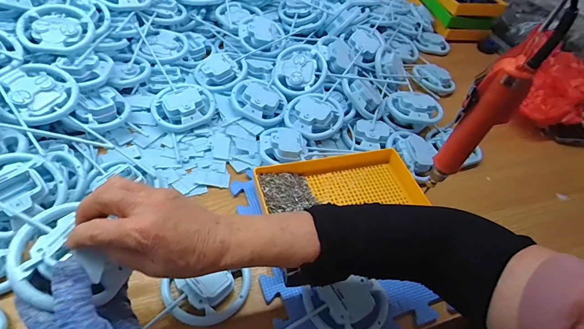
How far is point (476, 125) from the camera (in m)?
0.40
